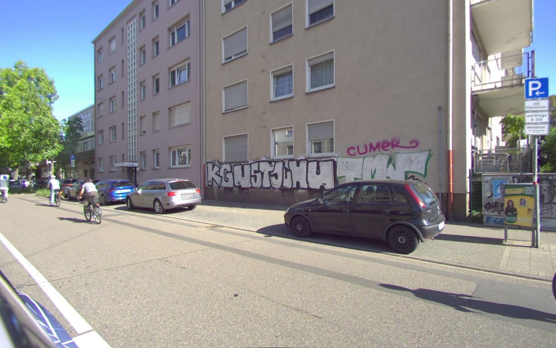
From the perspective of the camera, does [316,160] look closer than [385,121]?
No

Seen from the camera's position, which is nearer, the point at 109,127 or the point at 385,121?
the point at 385,121

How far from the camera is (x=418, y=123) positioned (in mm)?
9494

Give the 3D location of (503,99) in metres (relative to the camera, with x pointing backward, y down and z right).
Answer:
(-10.01, -2.48, 7.97)

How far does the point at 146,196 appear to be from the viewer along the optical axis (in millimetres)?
12962

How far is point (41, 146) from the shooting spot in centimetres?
2967

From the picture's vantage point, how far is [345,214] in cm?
644

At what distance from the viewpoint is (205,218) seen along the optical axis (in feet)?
35.7

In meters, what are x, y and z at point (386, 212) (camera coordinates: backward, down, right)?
(-5.86, 0.78, 2.29)

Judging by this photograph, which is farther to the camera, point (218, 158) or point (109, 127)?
point (109, 127)

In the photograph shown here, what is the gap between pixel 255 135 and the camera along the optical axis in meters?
14.7

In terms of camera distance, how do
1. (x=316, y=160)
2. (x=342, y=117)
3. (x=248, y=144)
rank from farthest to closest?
(x=248, y=144) > (x=316, y=160) > (x=342, y=117)

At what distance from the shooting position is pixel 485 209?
8.98 metres

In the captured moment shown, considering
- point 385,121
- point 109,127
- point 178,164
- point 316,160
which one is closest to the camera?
point 385,121

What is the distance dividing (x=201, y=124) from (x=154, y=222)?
339 inches

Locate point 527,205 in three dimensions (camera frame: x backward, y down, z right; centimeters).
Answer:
(-598, 65, 526)

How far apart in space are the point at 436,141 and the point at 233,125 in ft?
32.8

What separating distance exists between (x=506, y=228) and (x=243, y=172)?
10886 mm

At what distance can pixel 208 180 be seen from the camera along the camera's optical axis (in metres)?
17.3

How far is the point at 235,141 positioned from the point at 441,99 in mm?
9990

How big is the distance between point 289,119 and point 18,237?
1012cm

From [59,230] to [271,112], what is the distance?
933 centimetres

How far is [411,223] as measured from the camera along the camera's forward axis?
5.58 meters
